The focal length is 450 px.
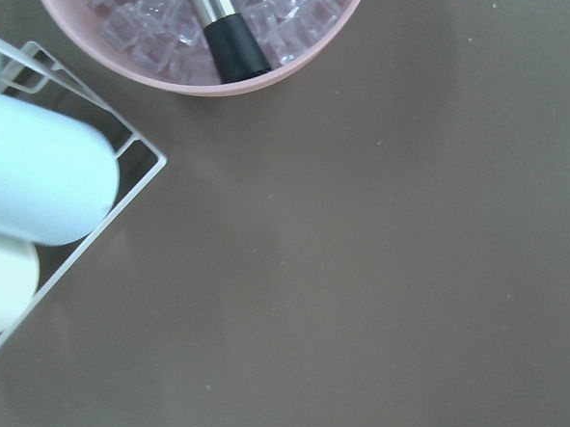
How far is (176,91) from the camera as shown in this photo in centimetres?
23.2

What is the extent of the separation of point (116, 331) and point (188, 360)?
5.8 centimetres

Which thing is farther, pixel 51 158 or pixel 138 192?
pixel 138 192

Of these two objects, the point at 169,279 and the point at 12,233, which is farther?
the point at 169,279

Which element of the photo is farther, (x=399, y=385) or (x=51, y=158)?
(x=399, y=385)

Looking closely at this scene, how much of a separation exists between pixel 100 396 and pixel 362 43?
32.5 centimetres

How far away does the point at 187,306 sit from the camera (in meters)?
0.332

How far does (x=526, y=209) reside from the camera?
32.9cm

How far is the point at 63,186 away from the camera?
0.687ft

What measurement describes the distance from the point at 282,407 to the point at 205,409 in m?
0.057

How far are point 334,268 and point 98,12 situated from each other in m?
0.230

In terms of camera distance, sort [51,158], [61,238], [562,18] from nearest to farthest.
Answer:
[51,158] → [61,238] → [562,18]

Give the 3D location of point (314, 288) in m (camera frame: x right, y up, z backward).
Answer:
(0.022, -0.055, -0.330)

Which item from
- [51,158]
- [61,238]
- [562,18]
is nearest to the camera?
[51,158]

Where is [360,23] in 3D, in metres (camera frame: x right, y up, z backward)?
(0.055, 0.139, -0.327)

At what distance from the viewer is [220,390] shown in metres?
0.333

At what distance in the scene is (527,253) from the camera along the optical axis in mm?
330

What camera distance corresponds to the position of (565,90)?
32.7 cm

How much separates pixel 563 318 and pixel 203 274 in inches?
10.52

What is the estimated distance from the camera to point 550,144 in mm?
328

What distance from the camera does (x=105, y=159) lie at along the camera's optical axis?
23.4cm

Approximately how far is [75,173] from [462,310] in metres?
0.273

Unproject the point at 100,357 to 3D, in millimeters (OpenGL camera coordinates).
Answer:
(-137, -107, -333)
